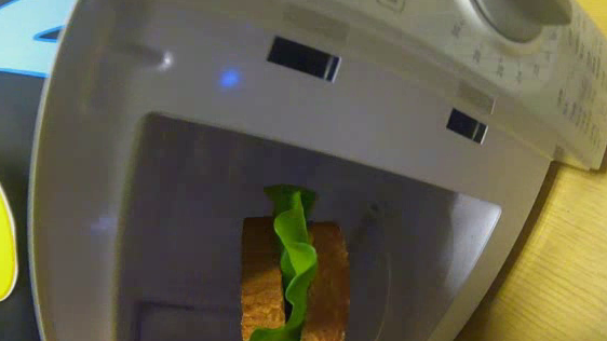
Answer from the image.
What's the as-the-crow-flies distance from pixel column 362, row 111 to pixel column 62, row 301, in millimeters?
127
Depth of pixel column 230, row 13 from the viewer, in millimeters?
85
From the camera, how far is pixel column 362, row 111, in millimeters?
110
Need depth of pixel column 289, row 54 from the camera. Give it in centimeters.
9.6
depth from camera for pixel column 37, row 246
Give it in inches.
3.3
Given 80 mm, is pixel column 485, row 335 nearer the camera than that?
No.
